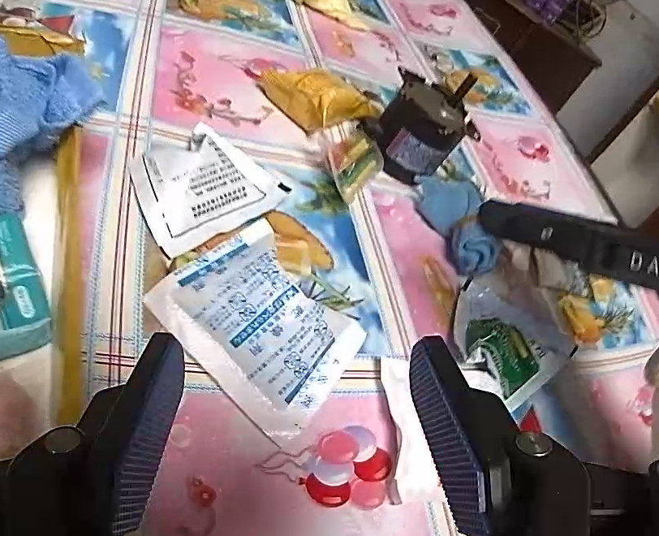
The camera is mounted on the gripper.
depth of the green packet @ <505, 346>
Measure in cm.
27.5 centimeters

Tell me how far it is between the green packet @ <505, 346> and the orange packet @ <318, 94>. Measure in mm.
199 millimeters

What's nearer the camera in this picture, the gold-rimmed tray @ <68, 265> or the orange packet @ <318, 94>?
the gold-rimmed tray

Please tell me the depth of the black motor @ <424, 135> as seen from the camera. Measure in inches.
12.7 inches

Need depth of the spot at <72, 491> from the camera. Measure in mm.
64 millimeters

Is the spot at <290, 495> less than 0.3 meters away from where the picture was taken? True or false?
true

